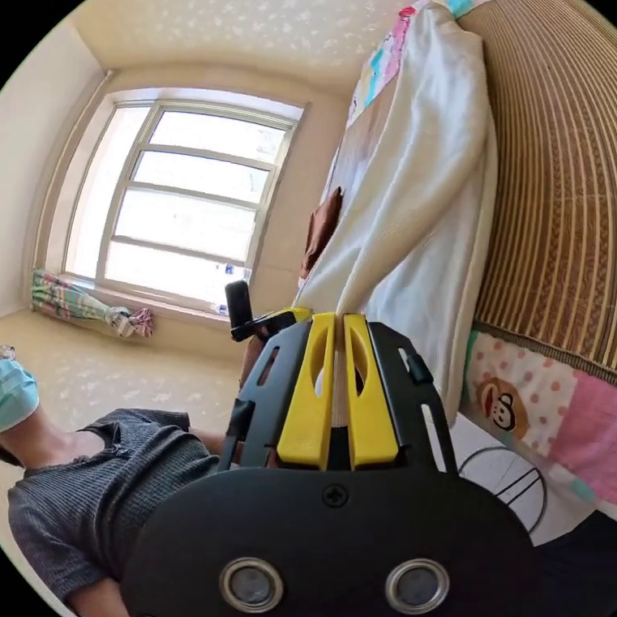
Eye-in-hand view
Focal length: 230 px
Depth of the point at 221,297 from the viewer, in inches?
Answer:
about 71.6 in
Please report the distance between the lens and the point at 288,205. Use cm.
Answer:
about 158.5 cm
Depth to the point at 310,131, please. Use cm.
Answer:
about 148.6 cm
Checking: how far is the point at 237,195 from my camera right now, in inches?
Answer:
about 67.3 in
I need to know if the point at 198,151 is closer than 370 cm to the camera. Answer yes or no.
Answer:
yes
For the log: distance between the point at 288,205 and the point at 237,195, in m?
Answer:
about 0.475 m
